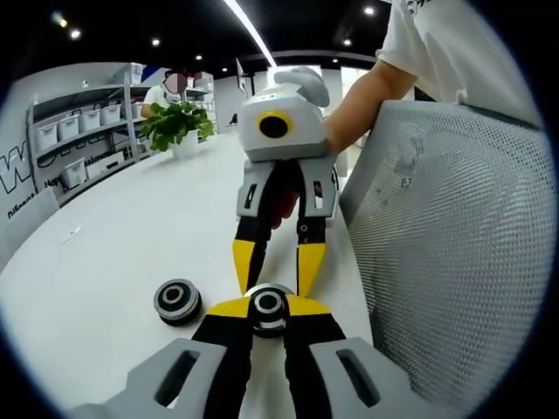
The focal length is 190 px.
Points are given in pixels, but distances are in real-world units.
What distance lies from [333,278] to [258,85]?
5921mm

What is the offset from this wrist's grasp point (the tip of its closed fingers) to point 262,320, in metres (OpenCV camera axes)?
(-0.014, 0.017, -0.002)

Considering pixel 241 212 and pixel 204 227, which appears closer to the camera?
pixel 241 212

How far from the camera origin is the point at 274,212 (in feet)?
0.633

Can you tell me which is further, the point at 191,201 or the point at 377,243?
the point at 191,201

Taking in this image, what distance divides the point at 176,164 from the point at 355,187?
704 mm

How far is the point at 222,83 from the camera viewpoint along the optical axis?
4518 millimetres

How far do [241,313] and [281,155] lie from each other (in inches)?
5.42

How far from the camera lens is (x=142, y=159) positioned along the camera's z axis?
201.0cm

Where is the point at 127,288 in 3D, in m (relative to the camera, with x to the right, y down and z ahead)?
(-0.172, 0.086, 0.145)

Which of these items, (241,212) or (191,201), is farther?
(191,201)

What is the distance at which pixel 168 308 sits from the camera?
113 millimetres

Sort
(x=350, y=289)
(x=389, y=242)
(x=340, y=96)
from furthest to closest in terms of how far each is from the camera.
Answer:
(x=340, y=96) > (x=389, y=242) > (x=350, y=289)

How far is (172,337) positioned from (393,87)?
0.454m

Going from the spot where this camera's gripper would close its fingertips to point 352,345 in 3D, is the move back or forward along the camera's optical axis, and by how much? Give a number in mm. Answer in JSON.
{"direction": "back", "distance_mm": 62}

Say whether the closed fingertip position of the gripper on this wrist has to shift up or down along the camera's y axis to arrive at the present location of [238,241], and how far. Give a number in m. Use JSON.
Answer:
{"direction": "up", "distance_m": 0.034}

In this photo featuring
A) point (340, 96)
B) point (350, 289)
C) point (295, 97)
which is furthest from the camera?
point (340, 96)

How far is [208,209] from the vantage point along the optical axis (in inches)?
11.80

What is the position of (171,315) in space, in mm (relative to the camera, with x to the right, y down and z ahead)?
(-81, 78, 109)

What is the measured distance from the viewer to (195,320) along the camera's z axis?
12.5cm

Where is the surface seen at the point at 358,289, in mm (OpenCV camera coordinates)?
(73, 69, 146)

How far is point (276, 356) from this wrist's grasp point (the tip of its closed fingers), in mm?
44

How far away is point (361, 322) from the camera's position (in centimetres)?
11.6

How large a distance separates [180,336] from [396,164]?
0.970 ft

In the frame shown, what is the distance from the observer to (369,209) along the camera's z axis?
0.780 ft

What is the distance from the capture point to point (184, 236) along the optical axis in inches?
9.23

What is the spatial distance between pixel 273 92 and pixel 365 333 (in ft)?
0.671
